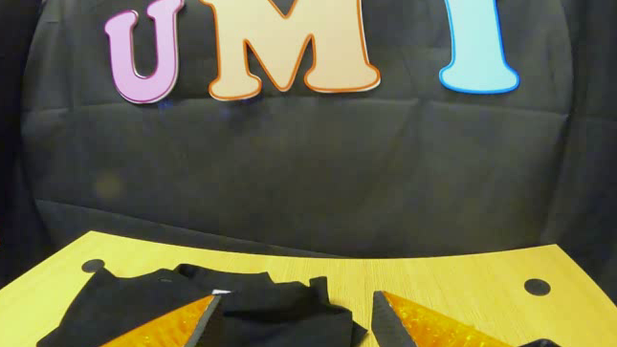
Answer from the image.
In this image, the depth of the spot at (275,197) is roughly 0.67 m.
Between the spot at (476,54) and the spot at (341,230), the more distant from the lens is the spot at (341,230).
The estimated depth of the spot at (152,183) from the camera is 0.72 m.
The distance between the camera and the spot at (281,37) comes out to 0.58 m.
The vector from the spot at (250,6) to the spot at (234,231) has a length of 0.58 m.
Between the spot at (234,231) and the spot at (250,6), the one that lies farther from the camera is the spot at (234,231).
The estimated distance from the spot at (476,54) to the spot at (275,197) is 0.54 m.
